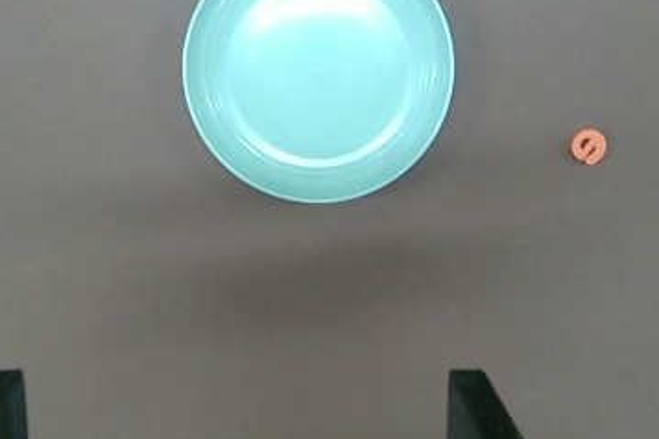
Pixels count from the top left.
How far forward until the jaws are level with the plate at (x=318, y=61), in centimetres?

Approx. 38.3 centimetres.

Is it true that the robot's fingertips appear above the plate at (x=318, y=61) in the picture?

No.

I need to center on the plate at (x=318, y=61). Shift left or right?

Easy: right.

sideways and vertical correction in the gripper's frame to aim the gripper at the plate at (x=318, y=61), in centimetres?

It's 3.5 centimetres to the right and 6.9 centimetres up in the gripper's frame.

